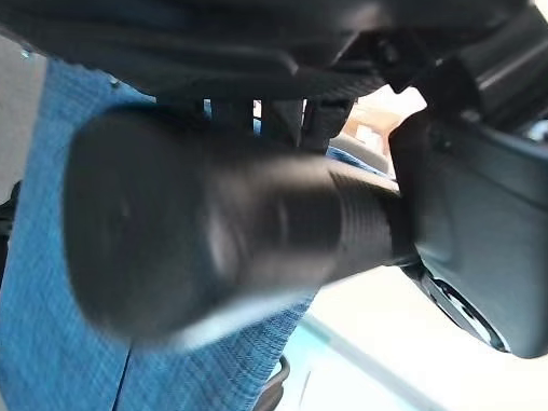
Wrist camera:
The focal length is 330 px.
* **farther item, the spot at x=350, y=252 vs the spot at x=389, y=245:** spot at x=389, y=245
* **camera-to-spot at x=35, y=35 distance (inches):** 2.5
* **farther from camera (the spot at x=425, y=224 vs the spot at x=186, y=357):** spot at x=186, y=357
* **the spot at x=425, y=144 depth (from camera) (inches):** 2.2
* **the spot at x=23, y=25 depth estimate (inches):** 2.4
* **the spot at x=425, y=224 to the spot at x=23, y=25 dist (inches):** 3.6
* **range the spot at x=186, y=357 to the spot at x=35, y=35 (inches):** 8.5
